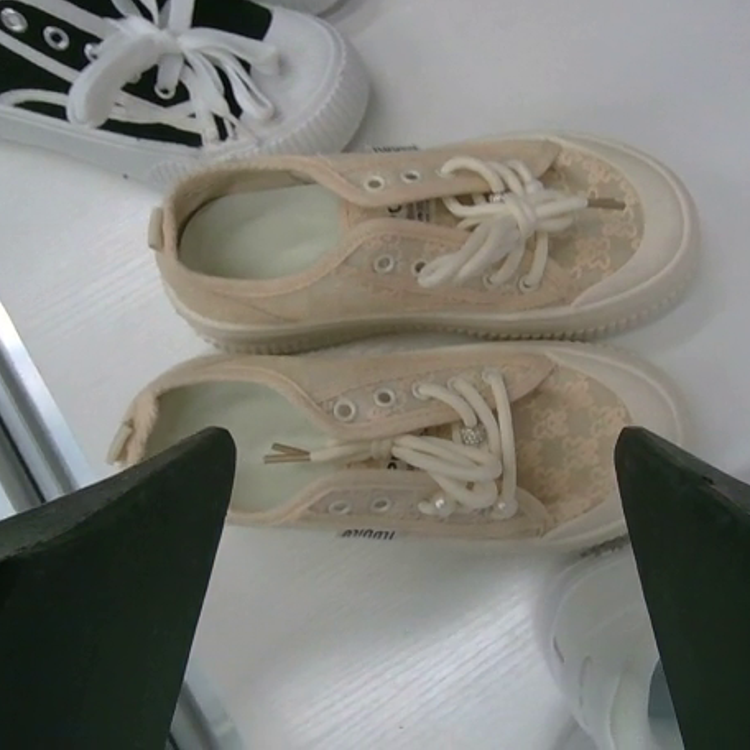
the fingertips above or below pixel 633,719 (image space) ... Above
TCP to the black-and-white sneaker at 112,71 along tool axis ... 18.4 cm
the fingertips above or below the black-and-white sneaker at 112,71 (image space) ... Below
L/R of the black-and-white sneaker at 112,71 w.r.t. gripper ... Left
